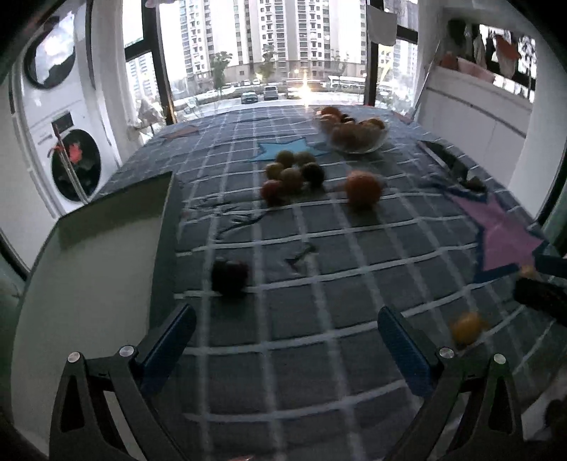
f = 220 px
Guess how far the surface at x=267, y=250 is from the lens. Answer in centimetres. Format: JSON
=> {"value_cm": 17}
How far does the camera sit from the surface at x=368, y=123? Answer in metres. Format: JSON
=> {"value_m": 0.27}
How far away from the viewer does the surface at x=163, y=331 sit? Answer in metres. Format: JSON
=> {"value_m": 0.08}
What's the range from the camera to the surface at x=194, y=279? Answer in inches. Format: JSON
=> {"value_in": 6}
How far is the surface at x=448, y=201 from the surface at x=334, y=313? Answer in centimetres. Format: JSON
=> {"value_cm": 21}
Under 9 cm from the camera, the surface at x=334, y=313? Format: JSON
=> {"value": false}
